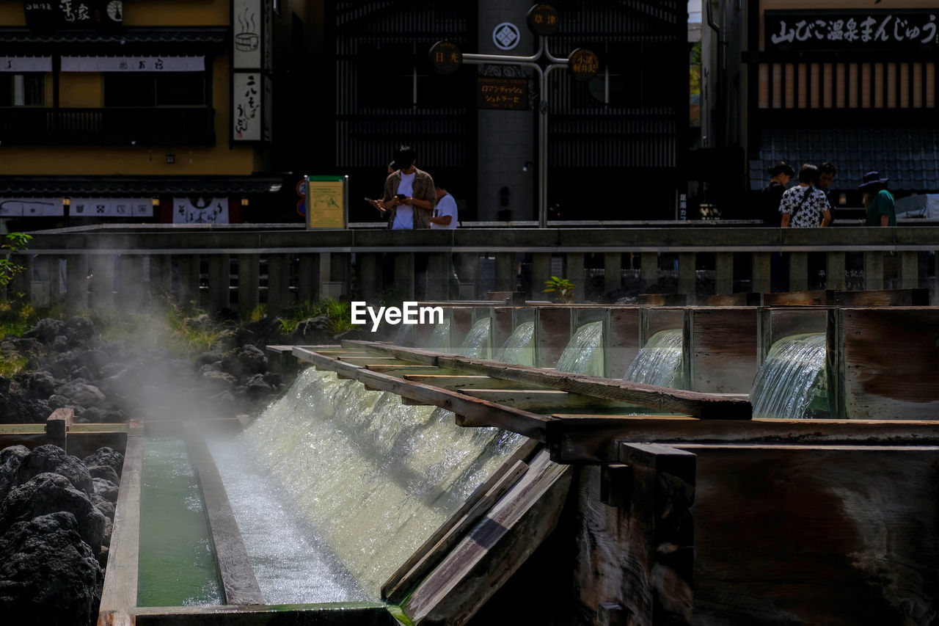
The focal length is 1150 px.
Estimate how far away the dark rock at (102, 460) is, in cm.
980.5
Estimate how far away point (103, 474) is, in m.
9.227
